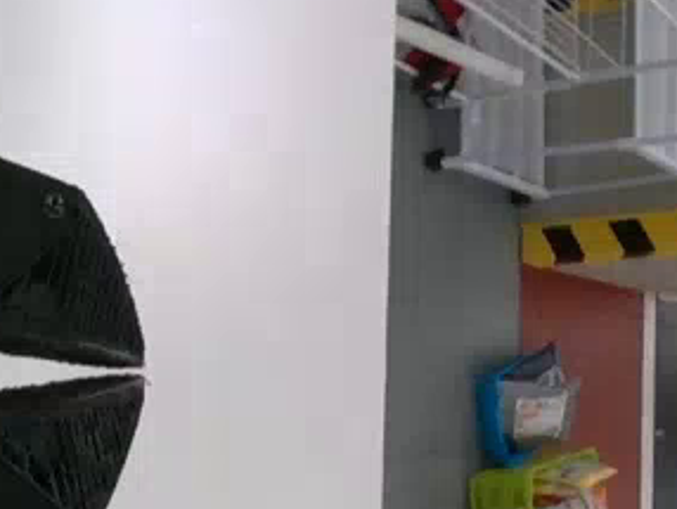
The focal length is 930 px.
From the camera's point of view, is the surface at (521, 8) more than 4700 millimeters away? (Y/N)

N.

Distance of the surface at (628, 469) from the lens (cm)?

287.8 centimeters.

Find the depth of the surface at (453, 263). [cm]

217.4 centimeters.

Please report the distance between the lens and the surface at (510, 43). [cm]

213.7 centimeters.

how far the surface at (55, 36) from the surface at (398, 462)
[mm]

1596 millimeters.

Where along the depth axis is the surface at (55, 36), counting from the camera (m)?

0.485 meters.

